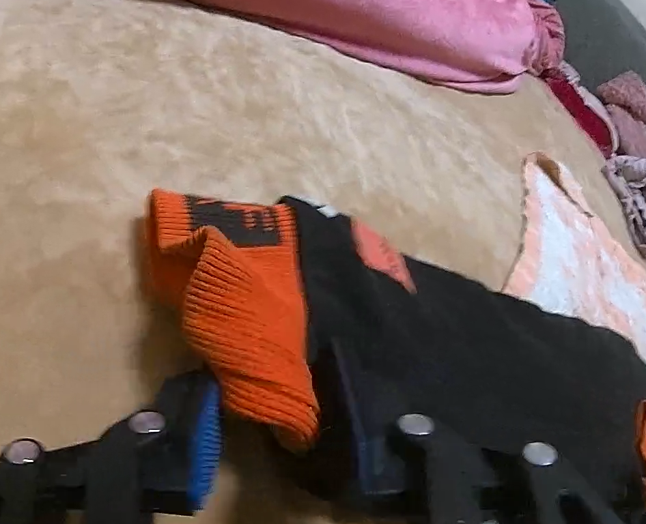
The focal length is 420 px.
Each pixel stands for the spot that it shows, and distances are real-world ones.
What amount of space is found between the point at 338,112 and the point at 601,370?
0.272 m

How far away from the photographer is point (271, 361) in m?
0.105

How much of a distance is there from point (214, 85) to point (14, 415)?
7.45 inches

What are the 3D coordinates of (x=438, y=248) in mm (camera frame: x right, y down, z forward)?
(68, -8, 241)

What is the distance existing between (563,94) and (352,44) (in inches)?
58.85

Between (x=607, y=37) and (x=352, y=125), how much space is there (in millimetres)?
1996

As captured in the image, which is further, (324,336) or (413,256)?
(413,256)

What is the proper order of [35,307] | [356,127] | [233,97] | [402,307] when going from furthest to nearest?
[356,127]
[233,97]
[402,307]
[35,307]

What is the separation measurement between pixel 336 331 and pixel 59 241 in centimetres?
9.5

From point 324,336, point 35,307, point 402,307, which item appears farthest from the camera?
point 402,307

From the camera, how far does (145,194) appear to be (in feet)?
0.476

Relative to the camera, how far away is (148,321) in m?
0.121

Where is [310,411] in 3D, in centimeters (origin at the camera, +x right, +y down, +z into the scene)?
(-0.3, 3.8, 10.2)

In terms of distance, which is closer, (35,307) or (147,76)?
(35,307)

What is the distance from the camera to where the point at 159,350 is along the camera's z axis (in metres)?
0.118

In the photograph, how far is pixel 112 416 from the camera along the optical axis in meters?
0.100

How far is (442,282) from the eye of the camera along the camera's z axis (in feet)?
0.673

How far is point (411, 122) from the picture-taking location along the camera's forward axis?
1.069 feet

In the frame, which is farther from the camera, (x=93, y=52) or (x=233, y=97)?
(x=233, y=97)

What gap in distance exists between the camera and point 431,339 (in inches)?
6.71

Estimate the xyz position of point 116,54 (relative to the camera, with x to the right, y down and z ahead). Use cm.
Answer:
(-10.6, -10.8, 17.9)

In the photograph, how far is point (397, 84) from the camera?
1.217 ft

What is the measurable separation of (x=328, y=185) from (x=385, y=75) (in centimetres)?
21.5
